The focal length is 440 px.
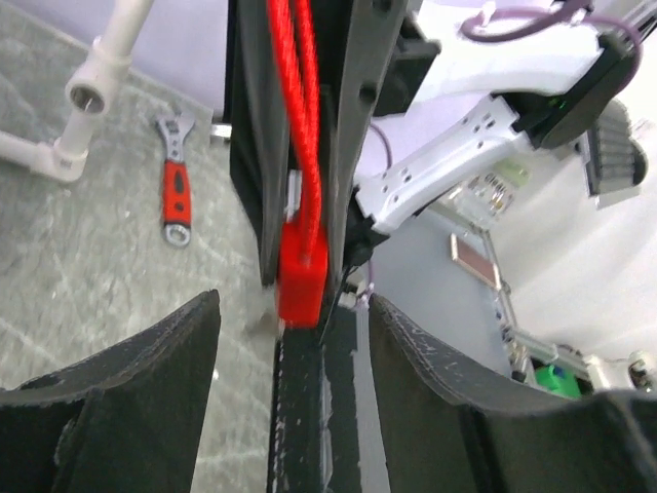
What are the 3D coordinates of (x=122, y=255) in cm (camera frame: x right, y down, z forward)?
(-23.3, 1.0, 49.1)

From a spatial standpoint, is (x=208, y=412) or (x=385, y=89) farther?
(x=208, y=412)

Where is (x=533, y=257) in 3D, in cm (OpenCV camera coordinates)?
(68.5, 3.7, 150.4)

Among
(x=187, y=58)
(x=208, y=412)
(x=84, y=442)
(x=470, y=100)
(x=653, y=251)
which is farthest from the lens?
(x=653, y=251)

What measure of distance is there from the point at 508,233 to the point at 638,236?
0.43 m

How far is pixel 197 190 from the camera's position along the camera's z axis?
61.1 centimetres

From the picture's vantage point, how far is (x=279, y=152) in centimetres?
17.2

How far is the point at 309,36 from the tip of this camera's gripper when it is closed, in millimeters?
98

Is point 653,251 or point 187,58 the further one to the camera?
point 653,251

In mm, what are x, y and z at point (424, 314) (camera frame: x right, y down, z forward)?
(166, 119, 776)

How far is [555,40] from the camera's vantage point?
1.210 feet

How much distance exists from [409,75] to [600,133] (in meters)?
0.54

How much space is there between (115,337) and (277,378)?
0.19 metres

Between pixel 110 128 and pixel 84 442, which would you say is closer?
pixel 84 442

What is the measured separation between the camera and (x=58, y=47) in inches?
23.49

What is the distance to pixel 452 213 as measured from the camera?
3.437 ft

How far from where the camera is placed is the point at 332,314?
24.75 inches

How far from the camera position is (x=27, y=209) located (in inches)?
17.77

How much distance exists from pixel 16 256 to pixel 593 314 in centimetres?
195.9

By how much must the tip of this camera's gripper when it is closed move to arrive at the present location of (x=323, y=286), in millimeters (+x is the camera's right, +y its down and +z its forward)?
(10, -3, 27)

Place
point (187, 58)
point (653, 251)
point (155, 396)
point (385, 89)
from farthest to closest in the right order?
point (653, 251), point (187, 58), point (385, 89), point (155, 396)

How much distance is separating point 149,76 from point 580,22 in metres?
0.61

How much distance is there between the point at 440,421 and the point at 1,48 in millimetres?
694

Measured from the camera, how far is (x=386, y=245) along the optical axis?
819 mm

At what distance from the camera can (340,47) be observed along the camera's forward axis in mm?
173

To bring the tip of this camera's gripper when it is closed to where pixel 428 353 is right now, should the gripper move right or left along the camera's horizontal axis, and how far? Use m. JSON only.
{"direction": "right", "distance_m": 0.033}

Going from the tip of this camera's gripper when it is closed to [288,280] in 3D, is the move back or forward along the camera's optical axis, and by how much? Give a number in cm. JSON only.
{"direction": "forward", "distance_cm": 2.1}
